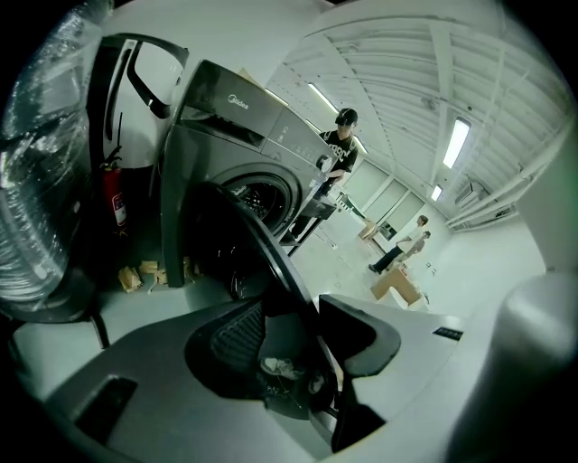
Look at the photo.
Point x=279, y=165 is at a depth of 37.5 centimeters.
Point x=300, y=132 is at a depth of 32.8 centimeters.
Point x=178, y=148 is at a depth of 20.0 centimeters.
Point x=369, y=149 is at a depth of 416.9 centimeters.
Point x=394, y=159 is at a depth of 349.9 centimeters.
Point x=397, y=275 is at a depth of 178.7 centimeters.
